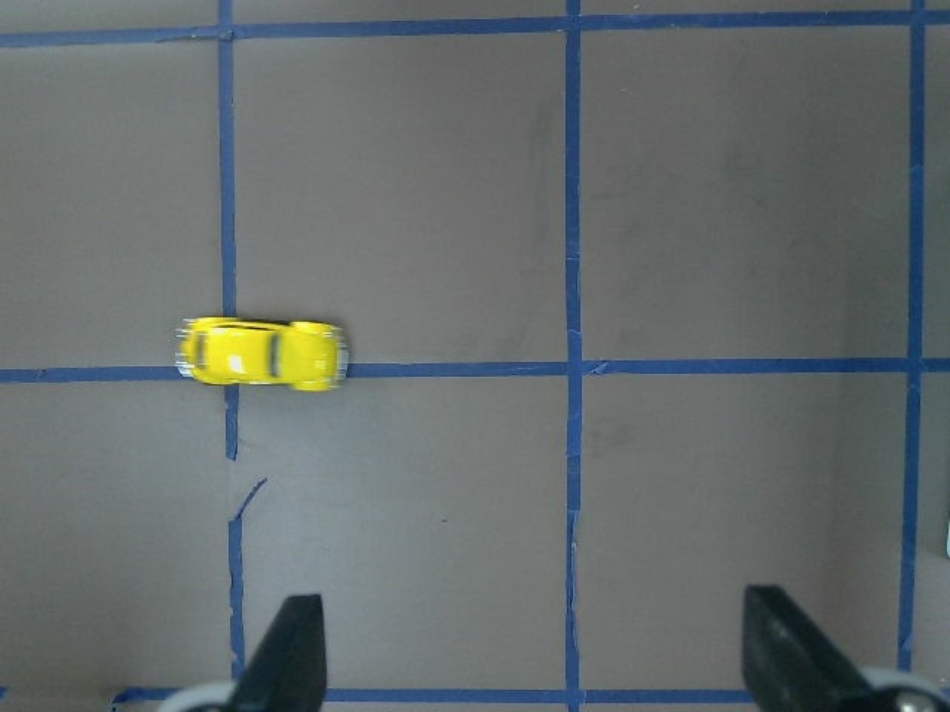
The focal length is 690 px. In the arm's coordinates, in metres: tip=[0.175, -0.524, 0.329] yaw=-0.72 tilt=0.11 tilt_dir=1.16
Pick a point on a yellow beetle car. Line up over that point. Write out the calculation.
Yellow beetle car: pixel (223, 349)
Going straight down, the gripper lands at: (512, 440)
Error right in the image ~ -0.198 m
Error up in the image ~ 0.068 m
Image right, in the arm's axes = (cos(yaw), sin(yaw)) = (cos(-0.72), sin(-0.72)) = (0.752, -0.659)
Image up, in the arm's axes = (-sin(yaw), cos(yaw)) = (0.659, 0.752)
Move = error right * image right + error up * image up = -0.198 * (0.752, -0.659) + 0.068 * (0.659, 0.752) = (-0.104, 0.182) m
Target = tip + move = (0.175, -0.524) + (-0.104, 0.182) = (0.071, -0.342) m
Distance to move = sqrt((-0.104)**2 + 0.182**2) = 0.210 m
Lined up before the move (within 0.02 m)? 0.210 >= 0.02, so no
